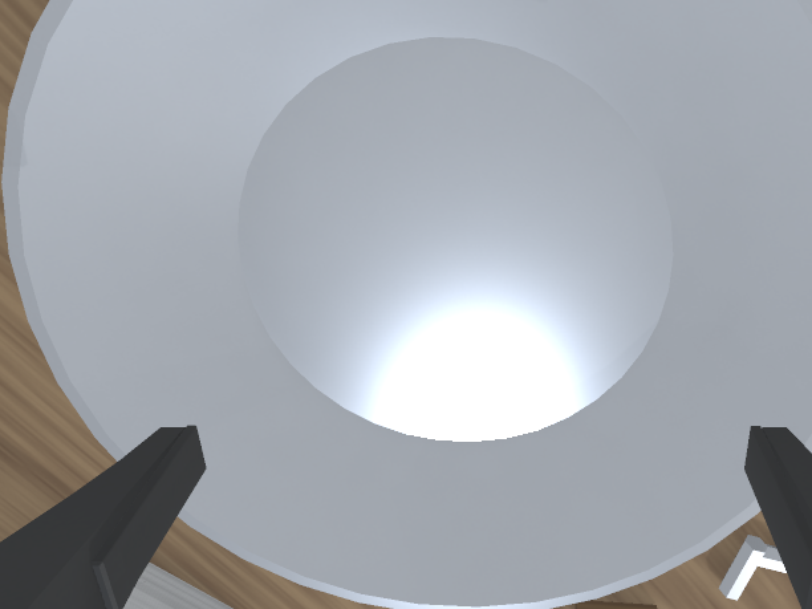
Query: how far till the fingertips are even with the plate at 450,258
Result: 4.4 centimetres or so.
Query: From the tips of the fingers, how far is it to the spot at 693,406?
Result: About 6.1 centimetres.
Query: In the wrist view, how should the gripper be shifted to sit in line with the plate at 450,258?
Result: Correction is 0.7 centimetres to the left and 1.8 centimetres up.
